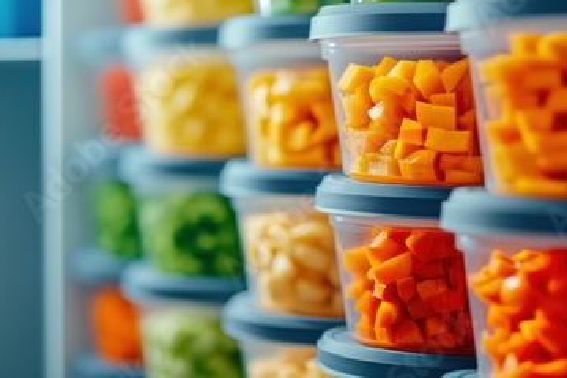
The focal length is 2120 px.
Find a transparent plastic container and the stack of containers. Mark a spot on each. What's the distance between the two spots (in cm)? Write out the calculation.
Transparent plastic container: pixel (400, 93), depth ≈ 107.3 cm
Stack of containers: pixel (285, 161), depth ≈ 125.5 cm
Gap in the image plane ≈ 7.2 cm
Depth gap = 125.5 − 107.3 = 18.2 cm
Straight-line distance = √(gap in the image plane² + depth gap²) = √(7.2² + 18.2²) = 19.6 cm
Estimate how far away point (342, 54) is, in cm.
113.0
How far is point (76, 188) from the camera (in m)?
1.67
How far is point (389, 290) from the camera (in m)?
1.10
